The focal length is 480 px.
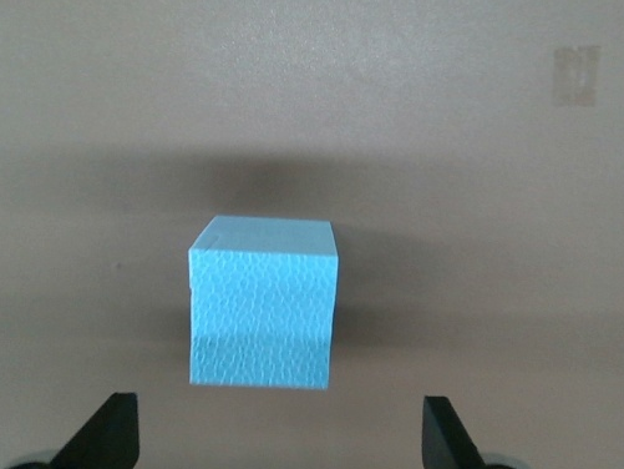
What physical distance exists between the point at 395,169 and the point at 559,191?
0.091m

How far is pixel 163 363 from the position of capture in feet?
0.921

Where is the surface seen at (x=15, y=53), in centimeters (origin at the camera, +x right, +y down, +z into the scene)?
(-14.6, -8.9, 23.3)

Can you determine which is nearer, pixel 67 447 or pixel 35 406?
pixel 67 447

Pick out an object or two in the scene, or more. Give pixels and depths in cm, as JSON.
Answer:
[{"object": "blue block", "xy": [262, 303], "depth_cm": 20.7}]

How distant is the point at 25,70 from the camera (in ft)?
0.773

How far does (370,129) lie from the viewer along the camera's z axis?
24.7 centimetres

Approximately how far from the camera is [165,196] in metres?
0.254

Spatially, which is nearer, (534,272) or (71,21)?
(71,21)

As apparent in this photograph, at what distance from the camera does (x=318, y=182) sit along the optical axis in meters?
0.254

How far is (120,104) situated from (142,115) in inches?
0.48

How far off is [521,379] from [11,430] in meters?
0.307

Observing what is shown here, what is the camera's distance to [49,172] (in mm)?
249

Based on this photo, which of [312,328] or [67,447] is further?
[312,328]

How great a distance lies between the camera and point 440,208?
10.23 inches

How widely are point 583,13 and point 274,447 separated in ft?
0.964

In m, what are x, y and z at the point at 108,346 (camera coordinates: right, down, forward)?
(-0.116, 0.064, 0.277)

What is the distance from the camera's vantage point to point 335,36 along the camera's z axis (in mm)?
235
